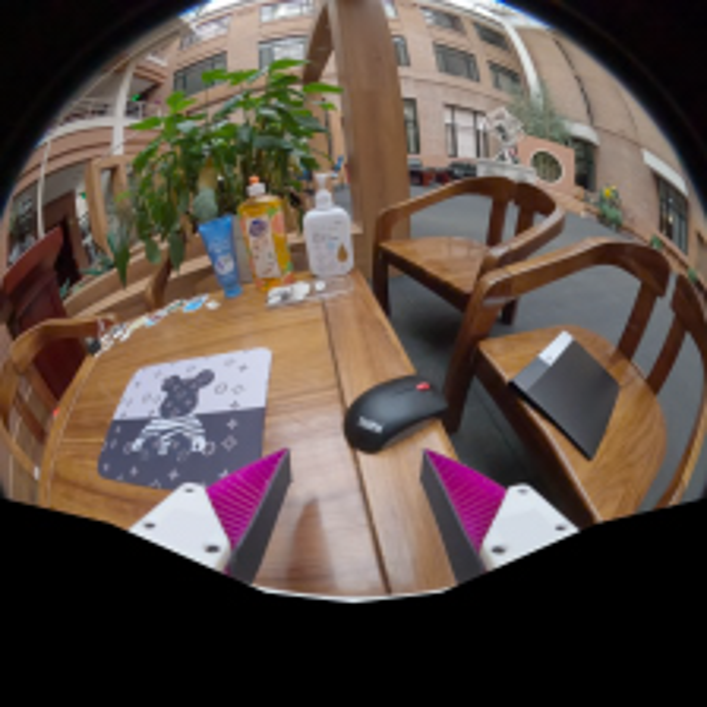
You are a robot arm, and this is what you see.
[request] Someone ordered these by distance from the lens, farthest first: the potted plant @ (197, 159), then the mouse. Is that correct or wrong?
[reply] correct
[request] Would moving the mouse leftward in the camera view bring it horizontally closer to the potted plant?
[reply] yes
[request] If this picture were rotated 180 degrees, would the potted plant end up to the left or right of the mouse?
[reply] right
[request] Scanning the photo from top to bottom, do you reach the mouse before the blue bottle @ (216, 235)?
[reply] no
[request] If y grows downward from the top of the photo, does the potted plant have a bigger y than the mouse?
[reply] no
